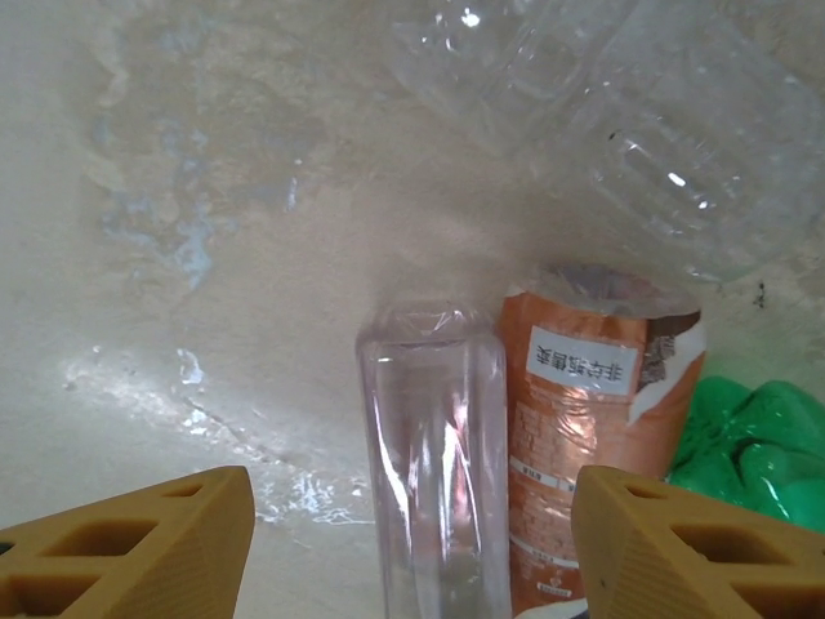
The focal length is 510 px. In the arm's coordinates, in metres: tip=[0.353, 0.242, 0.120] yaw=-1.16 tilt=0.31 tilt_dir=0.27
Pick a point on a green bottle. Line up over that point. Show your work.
Green bottle: at (761, 451)
Going straight down, the gripper lands at: (406, 396)
Offset right in the image ≈ 0.110 m
Offset up in the image ≈ -0.022 m
Image right, in the arm's axes = (cos(yaw), sin(yaw)) = (cos(-1.16), sin(-1.16)) = (0.399, -0.917)
Image up, in the arm's axes = (-sin(yaw), cos(yaw)) = (0.917, 0.399)
Move = offset right · image right + offset up · image up = 0.110 · (0.399, -0.917) + (-0.022) · (0.917, 0.399) = (0.024, -0.110) m
Target = tip + move = (0.353, 0.242) + (0.024, -0.110) = (0.377, 0.132) m
Length of the move = √(0.024² + (-0.110)²) = 0.113 m
Lined up to begin with (within 0.02 m)? 0.113 ≥ 0.02, so no
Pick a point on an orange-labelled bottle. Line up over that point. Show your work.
Orange-labelled bottle: at (587, 427)
Going straight down, the gripper lands at: (406, 396)
Offset right in the image ≈ 0.048 m
Offset up in the image ≈ -0.007 m
Image right, in the arm's axes = (cos(yaw), sin(yaw)) = (cos(-1.16), sin(-1.16)) = (0.399, -0.917)
Image up, in the arm's axes = (-sin(yaw), cos(yaw)) = (0.917, 0.399)
Move = offset right · image right + offset up · image up = 0.048 · (0.399, -0.917) + (-0.007) · (0.917, 0.399) = (0.013, -0.047) m
Target = tip + move = (0.353, 0.242) + (0.013, -0.047) = (0.366, 0.195) m
Length of the move = √(0.013² + (-0.047)²) = 0.049 m
Lined up to begin with (within 0.02 m)? 0.049 ≥ 0.02, so no
